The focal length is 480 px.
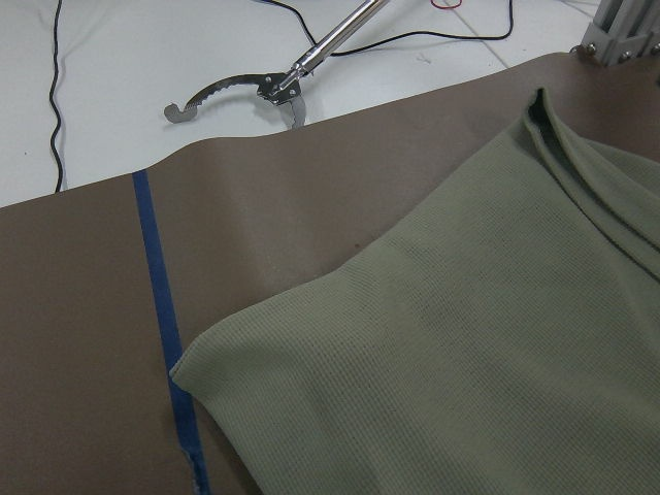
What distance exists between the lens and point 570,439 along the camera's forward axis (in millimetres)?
232

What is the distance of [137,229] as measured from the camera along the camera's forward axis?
1.024 ft

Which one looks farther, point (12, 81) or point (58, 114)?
point (12, 81)

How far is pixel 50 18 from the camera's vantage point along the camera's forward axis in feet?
2.137

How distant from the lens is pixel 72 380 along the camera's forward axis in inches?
10.15

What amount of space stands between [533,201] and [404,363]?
145mm

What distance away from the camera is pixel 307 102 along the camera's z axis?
1.760ft

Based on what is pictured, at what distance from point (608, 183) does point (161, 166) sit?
308 mm

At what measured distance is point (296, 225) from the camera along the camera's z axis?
1.019 ft

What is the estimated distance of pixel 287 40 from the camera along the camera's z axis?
0.609 m

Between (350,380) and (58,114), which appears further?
(58,114)

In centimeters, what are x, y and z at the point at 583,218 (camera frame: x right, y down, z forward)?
(16.1, -2.1, 30.6)

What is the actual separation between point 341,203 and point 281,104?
0.784 feet

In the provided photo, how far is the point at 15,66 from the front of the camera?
0.593 metres

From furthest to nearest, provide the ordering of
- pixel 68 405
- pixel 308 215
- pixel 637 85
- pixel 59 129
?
1. pixel 59 129
2. pixel 637 85
3. pixel 308 215
4. pixel 68 405

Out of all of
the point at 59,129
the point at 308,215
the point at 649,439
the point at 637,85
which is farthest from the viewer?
the point at 59,129

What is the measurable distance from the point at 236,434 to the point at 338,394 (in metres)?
0.055

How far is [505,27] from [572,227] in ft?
1.358

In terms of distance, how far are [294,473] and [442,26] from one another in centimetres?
57.5

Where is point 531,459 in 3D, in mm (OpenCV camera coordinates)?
(95, 99, 227)

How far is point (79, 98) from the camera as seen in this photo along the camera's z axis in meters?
0.555

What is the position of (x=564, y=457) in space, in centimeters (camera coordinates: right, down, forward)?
(11.1, 9.8, 22.7)

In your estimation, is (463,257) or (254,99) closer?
(463,257)
